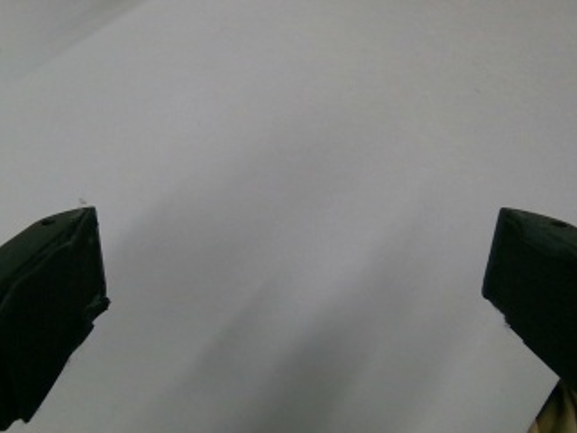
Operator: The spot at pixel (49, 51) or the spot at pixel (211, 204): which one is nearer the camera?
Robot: I'd say the spot at pixel (211, 204).
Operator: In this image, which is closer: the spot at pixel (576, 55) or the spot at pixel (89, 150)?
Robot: The spot at pixel (89, 150) sits closer.
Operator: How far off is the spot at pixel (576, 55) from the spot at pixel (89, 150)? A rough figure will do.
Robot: Looks like 24cm.
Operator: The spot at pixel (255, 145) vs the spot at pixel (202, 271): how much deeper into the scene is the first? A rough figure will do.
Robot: by 2cm
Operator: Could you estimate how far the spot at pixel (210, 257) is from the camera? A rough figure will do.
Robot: Maybe 15cm.
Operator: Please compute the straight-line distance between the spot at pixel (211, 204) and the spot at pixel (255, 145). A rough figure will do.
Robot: Looks like 3cm.
